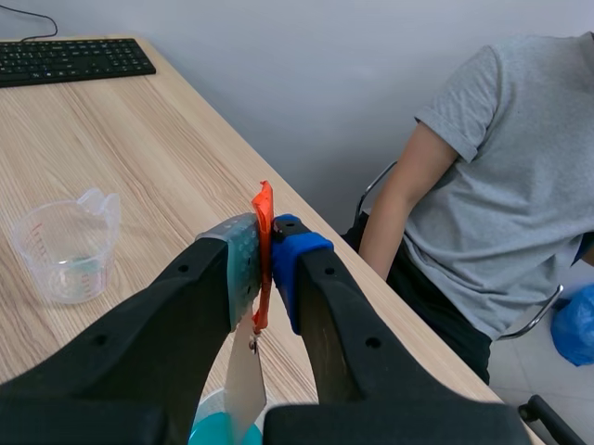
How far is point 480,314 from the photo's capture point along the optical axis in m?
0.76

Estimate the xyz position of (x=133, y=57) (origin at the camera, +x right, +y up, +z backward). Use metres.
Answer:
(-0.343, 0.331, -0.728)

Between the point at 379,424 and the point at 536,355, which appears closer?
the point at 379,424

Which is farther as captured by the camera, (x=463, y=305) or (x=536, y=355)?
(x=536, y=355)

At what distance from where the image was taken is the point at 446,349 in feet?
1.69

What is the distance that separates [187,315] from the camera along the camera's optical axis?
81 mm

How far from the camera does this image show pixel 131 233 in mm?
489

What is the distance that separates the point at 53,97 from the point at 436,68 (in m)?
0.79

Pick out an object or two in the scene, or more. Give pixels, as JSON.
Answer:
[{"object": "metal strip", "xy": [243, 371]}, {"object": "blue-liquid beaker", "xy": [216, 434]}, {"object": "clear beaker", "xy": [60, 250]}]

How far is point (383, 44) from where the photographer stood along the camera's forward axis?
32.07 inches

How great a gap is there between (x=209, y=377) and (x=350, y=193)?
83.1cm

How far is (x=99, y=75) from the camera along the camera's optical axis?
0.67m

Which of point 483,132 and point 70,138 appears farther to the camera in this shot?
point 483,132

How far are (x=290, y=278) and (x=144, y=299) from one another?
0.139ft

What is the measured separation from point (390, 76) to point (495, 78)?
0.28m

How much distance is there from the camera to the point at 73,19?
788mm

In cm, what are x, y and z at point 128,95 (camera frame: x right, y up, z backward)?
(-32.4, 23.4, -67.1)

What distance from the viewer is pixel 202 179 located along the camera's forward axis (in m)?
0.59
